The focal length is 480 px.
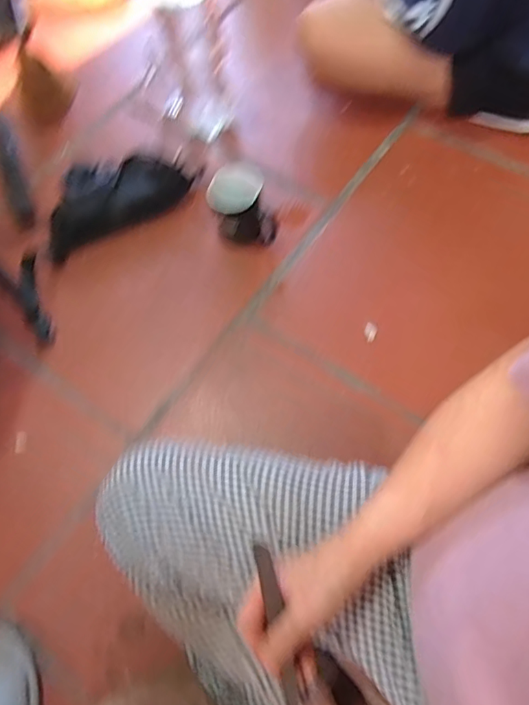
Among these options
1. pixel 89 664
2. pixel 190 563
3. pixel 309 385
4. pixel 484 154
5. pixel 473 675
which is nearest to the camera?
pixel 473 675

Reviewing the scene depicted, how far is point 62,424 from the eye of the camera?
0.720 meters

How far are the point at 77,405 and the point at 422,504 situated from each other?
0.547m

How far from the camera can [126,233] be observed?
2.683 ft

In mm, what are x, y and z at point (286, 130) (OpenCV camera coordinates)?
(43, -426, 932)

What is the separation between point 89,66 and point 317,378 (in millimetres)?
824

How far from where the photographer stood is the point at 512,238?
834 millimetres

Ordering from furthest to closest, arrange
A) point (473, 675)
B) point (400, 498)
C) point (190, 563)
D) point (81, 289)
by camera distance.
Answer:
point (81, 289) > point (190, 563) > point (400, 498) > point (473, 675)

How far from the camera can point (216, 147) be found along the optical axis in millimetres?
924

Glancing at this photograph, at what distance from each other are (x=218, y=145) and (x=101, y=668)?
0.855 metres

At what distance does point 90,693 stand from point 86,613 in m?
0.090

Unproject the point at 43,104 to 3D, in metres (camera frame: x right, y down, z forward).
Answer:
(-0.441, -0.495, 0.966)

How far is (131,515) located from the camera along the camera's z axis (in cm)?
48.6

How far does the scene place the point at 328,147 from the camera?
3.113 feet

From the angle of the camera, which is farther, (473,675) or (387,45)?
(387,45)

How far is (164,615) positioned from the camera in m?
0.487

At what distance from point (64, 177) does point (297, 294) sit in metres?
0.458

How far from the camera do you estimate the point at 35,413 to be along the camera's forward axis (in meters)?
0.717

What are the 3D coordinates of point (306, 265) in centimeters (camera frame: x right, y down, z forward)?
(7.2, -14.9, 82.8)

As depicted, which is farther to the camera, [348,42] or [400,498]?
[348,42]

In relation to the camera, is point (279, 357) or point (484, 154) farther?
point (484, 154)

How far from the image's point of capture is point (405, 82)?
2.766 feet

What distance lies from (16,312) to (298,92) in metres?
0.644
